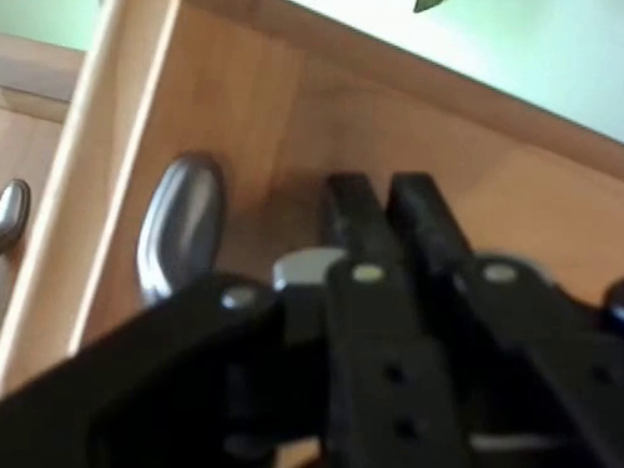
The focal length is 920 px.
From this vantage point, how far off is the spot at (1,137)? ~0.369 m
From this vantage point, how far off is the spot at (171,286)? ~0.162 m
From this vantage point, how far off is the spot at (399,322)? ~0.117 m
